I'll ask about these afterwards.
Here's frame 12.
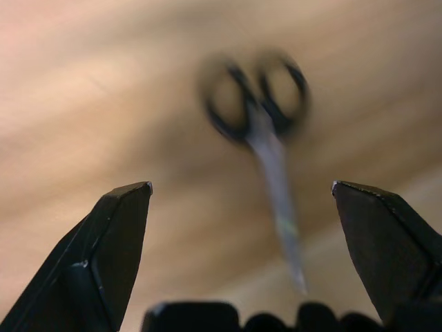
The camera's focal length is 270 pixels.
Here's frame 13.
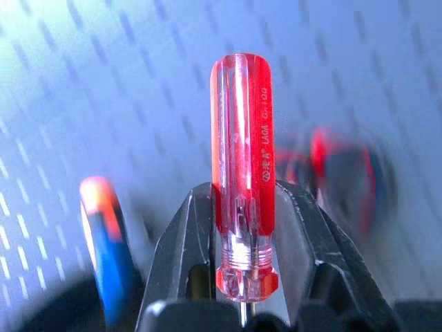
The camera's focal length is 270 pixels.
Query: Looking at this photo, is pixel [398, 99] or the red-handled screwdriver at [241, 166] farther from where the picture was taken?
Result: Pixel [398, 99].
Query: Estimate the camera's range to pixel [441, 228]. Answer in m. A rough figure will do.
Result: 0.19 m.
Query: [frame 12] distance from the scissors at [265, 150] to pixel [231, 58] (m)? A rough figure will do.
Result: 0.06 m.
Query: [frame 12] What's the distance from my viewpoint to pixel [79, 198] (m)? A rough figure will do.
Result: 0.15 m.
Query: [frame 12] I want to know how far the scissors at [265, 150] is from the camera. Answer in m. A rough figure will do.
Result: 0.16 m.
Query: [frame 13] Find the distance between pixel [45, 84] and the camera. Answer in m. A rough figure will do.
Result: 0.19 m.
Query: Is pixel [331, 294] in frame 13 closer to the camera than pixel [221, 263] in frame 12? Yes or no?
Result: Yes.
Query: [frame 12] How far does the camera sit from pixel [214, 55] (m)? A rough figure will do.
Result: 0.16 m.
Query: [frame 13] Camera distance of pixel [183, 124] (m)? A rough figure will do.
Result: 0.19 m.
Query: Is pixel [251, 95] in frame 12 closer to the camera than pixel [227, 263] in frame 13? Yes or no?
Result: No.
